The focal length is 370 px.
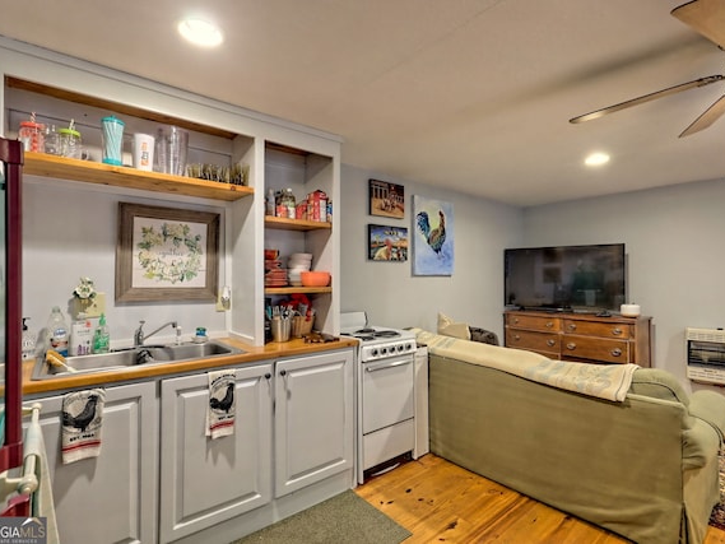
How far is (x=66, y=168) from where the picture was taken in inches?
68.9

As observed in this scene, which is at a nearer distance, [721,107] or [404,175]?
[721,107]

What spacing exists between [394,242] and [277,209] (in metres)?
1.43

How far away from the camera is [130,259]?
2.13 meters

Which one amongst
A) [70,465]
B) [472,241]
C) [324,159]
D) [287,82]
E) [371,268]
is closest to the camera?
[70,465]

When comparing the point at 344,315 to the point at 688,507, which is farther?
the point at 344,315

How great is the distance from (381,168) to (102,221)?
2.16 m

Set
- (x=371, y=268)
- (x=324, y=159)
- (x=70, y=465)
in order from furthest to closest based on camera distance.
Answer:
(x=371, y=268), (x=324, y=159), (x=70, y=465)

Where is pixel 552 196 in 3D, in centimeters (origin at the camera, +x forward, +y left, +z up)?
(453, -235, 93)

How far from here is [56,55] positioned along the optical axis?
1.65 metres

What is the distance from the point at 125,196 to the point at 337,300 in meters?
1.38

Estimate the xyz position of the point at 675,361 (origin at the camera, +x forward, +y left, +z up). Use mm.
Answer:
(3910, -3380, -961)

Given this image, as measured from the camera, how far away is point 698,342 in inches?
145

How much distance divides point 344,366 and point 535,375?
45.2 inches

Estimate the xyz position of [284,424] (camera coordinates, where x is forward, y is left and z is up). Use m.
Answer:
(2.07, 0.43, -0.85)

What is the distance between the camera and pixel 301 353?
2154 millimetres

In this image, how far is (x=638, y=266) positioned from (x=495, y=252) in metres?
1.59

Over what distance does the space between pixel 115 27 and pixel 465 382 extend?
2630 mm

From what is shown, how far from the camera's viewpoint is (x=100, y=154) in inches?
79.8

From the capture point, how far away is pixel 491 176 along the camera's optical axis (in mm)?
3604

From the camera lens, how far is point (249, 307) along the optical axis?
2284 millimetres

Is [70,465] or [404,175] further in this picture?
[404,175]

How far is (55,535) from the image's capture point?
39.0 inches
